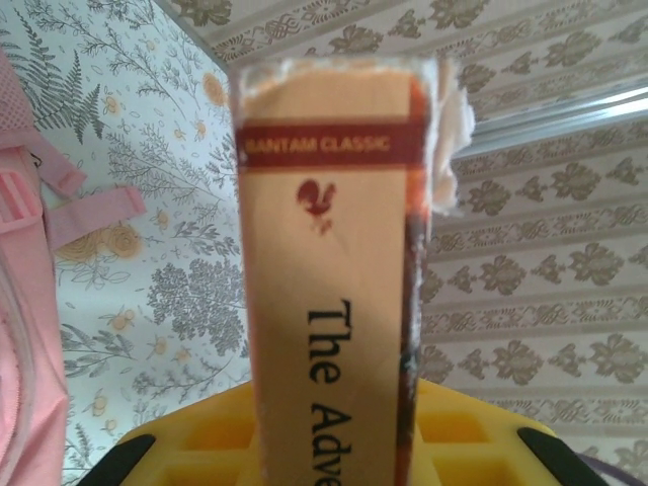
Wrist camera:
1. How much further away from here is pixel (599, 295) than pixel (177, 65) in cm?
16.2 centimeters
2. I need to know if pixel (139, 192) is closer than 52 centimeters to the camera. Reply YES or NO.
YES
3. Could you estimate how far pixel (4, 184) is from the camera in cm?
20.6 centimeters
4. How far do you reckon pixel (186, 107) is from pixel (139, 192) in cm?
13.3 centimeters
5. How far apart, point to point, are pixel (21, 133) and pixel (177, 65) in cm?
24.4 centimeters
6. Please tell me whether pixel (21, 133) or pixel (576, 282) is farther from the camera.
pixel (576, 282)
7. Distance of pixel (186, 107) from the lens in cm?
43.3 centimeters
